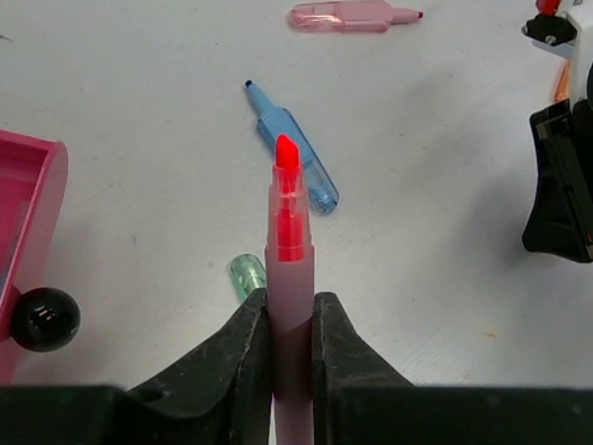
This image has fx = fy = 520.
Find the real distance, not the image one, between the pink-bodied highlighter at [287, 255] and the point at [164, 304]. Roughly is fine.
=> Approximately 24 cm
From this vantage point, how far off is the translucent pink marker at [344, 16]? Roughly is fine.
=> Approximately 43 cm
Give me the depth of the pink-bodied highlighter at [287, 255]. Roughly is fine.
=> Approximately 11 cm
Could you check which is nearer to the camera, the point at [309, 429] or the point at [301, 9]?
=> The point at [309, 429]
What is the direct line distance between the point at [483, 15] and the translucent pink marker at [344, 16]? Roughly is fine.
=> Approximately 14 cm
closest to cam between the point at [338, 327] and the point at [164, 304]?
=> The point at [338, 327]
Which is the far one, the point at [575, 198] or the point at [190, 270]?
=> The point at [190, 270]
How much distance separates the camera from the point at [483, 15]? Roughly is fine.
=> Approximately 46 cm
